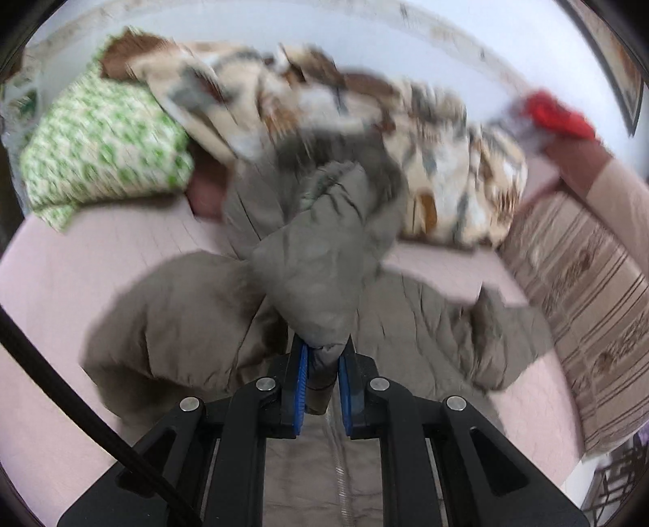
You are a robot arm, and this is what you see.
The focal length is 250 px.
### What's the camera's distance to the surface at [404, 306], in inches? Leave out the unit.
14.9

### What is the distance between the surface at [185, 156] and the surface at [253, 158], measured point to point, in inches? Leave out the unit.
4.6

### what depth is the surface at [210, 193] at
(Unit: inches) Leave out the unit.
17.1

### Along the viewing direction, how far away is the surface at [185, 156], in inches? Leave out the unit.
13.2

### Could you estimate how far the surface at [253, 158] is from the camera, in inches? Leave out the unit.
14.6

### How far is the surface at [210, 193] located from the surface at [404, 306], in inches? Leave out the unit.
16.1

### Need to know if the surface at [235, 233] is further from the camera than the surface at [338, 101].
No.

